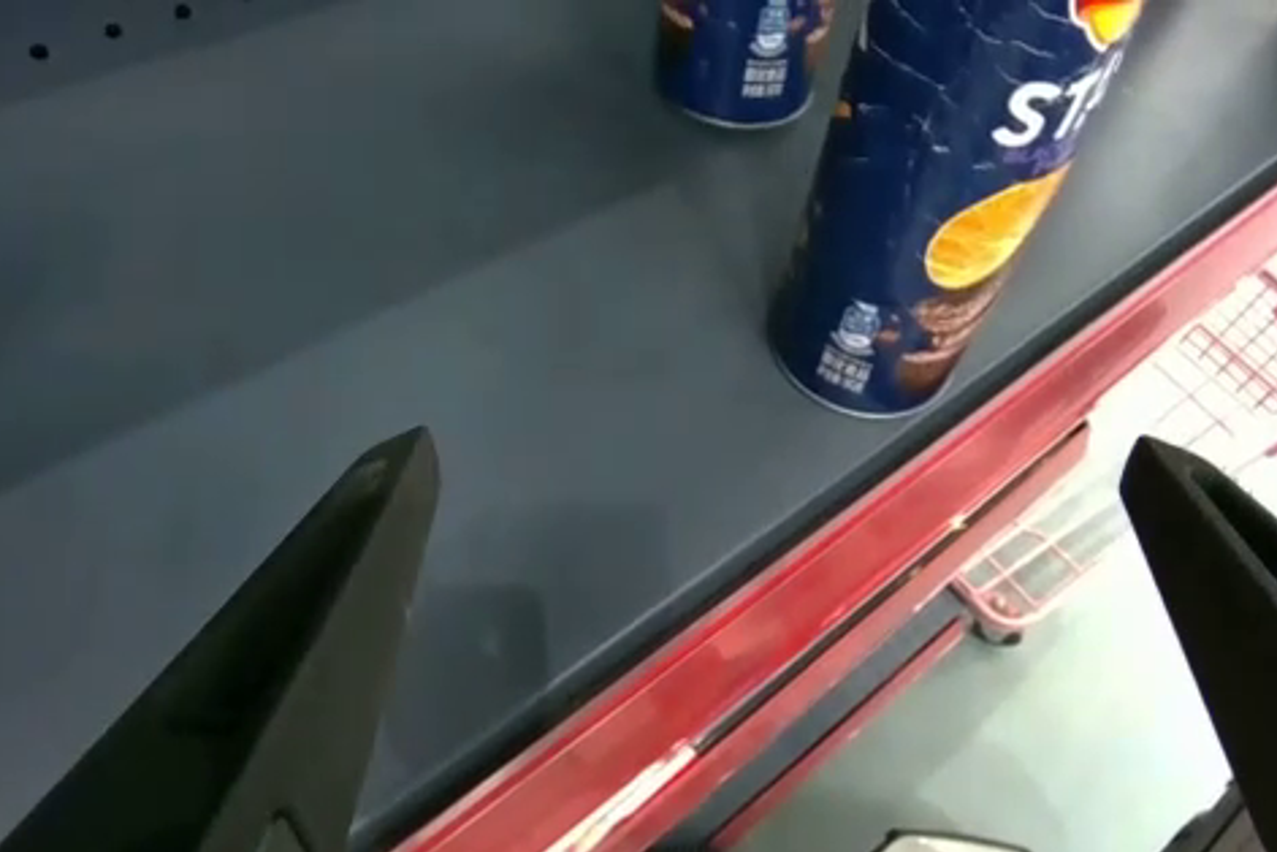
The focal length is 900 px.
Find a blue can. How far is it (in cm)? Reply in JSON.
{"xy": [977, 77], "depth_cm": 19.7}
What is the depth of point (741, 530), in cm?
27.0
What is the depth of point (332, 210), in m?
0.308
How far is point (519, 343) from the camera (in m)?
0.293
